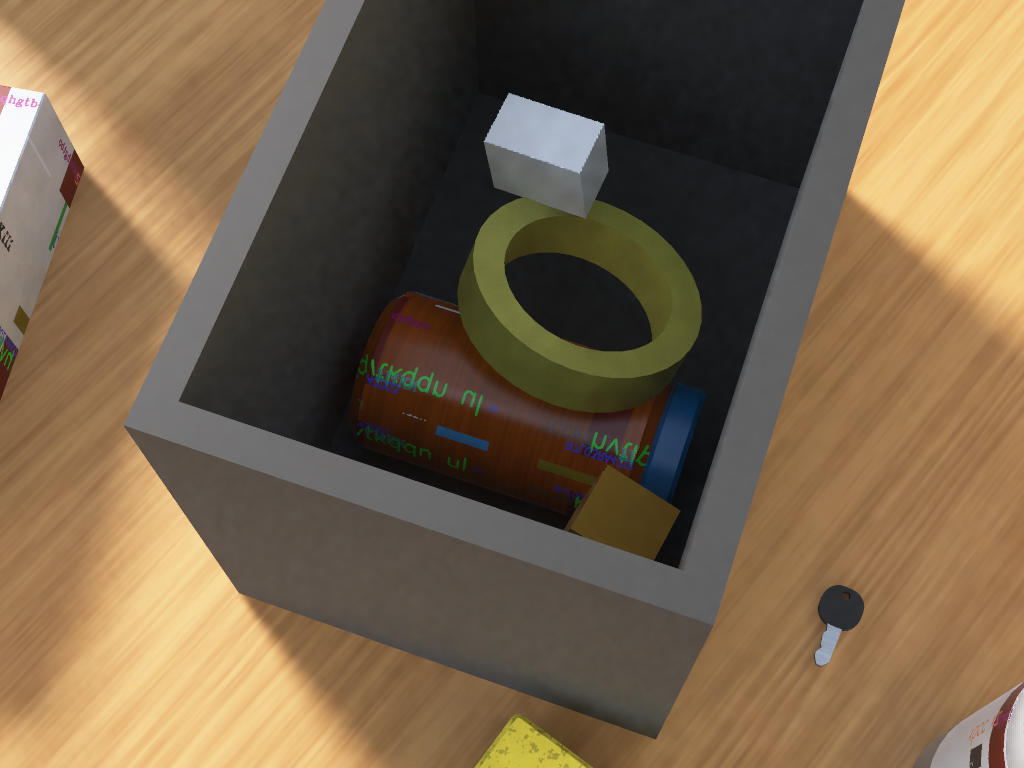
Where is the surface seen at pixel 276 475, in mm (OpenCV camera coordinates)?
(-76, 29, 491)

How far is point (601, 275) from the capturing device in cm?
75.8

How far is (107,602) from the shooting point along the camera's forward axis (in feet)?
2.300

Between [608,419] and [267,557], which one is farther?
[608,419]

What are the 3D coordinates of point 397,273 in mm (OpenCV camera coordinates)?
(-56, -54, 748)

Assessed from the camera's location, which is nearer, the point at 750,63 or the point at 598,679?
the point at 598,679

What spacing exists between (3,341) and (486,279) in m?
0.251

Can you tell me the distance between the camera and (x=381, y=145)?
64.6 centimetres

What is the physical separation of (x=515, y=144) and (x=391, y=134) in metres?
0.056

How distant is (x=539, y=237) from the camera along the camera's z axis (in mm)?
679

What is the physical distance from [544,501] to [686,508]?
0.258 ft

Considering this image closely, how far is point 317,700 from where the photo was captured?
2.243 feet

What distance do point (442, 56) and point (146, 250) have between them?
186 mm

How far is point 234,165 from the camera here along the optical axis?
78.7 cm

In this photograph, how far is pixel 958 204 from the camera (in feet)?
2.545

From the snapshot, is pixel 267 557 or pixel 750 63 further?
pixel 750 63

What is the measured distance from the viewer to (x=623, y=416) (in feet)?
2.134
